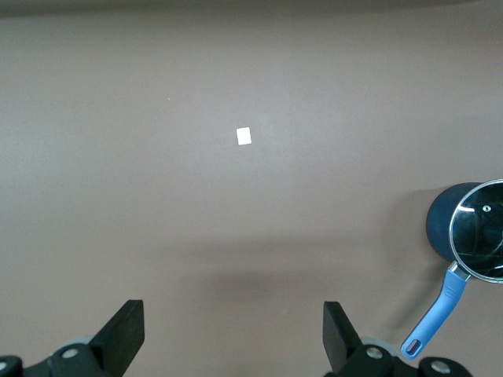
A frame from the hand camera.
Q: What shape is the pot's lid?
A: Round
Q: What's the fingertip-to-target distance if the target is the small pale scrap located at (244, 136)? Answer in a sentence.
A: It's 44.6 cm.
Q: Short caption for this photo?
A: Gripper above a mostly bare surface
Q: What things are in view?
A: A blue pot with a glass lid and a blue handle, a small white square, and two dark gripper fingers on a plain greyish surface.
